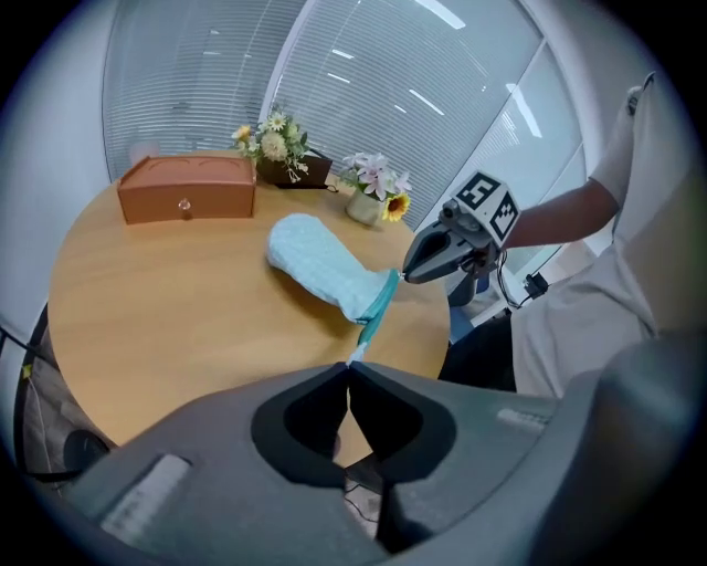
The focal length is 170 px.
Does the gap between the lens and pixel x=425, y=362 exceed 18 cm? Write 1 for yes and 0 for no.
1
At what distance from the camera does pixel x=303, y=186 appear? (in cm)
about 49.3 cm
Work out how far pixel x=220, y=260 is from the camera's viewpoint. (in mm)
about 207 mm
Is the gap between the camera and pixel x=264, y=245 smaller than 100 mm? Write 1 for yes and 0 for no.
0
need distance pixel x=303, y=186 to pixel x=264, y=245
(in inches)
about 13.4 in
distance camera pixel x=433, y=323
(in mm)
about 330 mm
